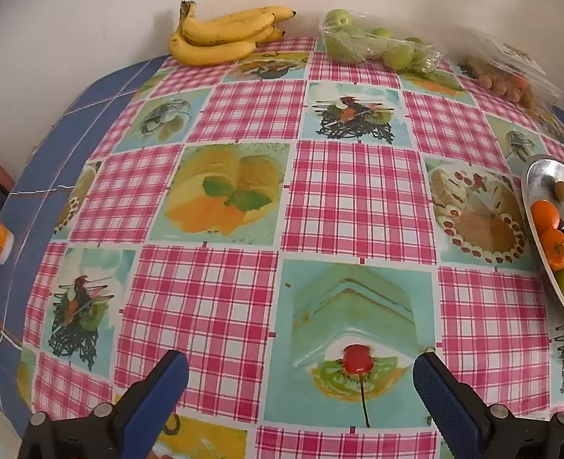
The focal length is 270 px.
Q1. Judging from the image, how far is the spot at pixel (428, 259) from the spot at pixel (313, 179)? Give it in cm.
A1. The 3D distance between the spot at pixel (428, 259) and the spot at pixel (313, 179) comes to 11.6 cm.

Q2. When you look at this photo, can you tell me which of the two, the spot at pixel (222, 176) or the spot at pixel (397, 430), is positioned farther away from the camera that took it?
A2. Out of the spot at pixel (222, 176) and the spot at pixel (397, 430), the one further from the camera is the spot at pixel (222, 176).

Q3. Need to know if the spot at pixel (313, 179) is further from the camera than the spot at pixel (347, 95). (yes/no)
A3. No.

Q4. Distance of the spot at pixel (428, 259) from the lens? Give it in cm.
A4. The estimated depth of the spot at pixel (428, 259) from the camera is 18.3 cm.

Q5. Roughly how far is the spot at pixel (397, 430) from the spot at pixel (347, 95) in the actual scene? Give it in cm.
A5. Taking depth into account, the spot at pixel (397, 430) and the spot at pixel (347, 95) are 33.3 cm apart.

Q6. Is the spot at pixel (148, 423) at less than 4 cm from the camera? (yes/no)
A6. No.

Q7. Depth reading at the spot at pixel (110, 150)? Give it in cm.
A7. In camera coordinates, the spot at pixel (110, 150) has a depth of 30.1 cm.

